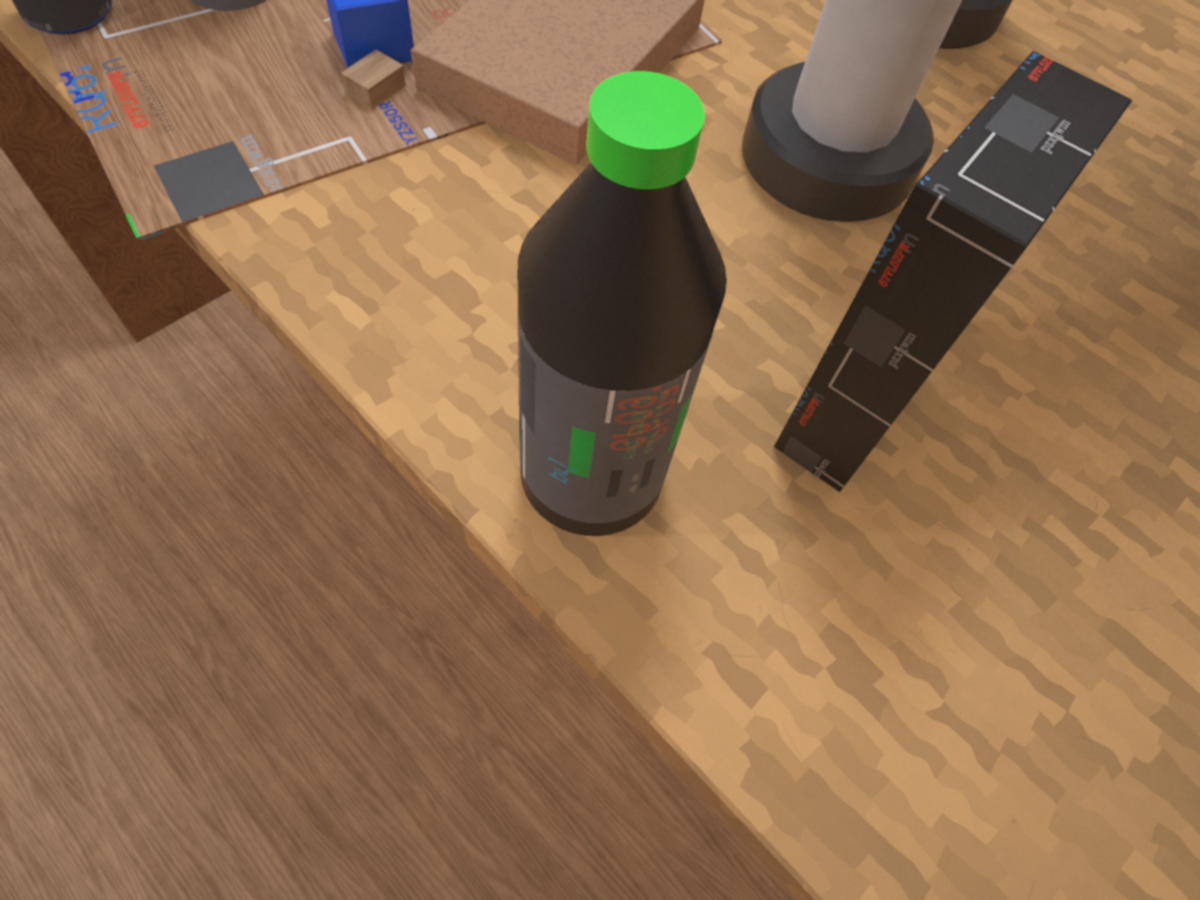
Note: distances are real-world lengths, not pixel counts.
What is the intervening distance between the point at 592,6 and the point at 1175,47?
1.423ft

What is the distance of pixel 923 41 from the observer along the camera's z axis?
0.401m

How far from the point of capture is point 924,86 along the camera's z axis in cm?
54.7

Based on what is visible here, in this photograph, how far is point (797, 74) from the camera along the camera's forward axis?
0.487 meters

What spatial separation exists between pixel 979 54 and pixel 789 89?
7.51 inches

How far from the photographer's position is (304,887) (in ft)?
3.048

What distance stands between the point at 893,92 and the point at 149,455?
1120 mm

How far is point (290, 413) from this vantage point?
4.030 feet

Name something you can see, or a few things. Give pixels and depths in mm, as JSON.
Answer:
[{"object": "box", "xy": [947, 258], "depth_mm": 263}, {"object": "bottle", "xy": [616, 311], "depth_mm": 239}]

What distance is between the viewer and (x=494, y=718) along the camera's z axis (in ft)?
3.400

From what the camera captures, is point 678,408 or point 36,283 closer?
point 678,408

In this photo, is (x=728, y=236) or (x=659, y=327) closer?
(x=659, y=327)

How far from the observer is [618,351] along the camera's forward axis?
0.805 ft

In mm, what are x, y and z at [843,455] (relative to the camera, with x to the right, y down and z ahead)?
(110, 2, 367)

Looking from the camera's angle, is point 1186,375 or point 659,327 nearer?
point 659,327

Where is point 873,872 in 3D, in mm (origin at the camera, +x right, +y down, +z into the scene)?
(104, 161, 309)

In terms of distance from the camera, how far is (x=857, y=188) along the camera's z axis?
0.451 m

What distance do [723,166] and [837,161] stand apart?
0.072 metres
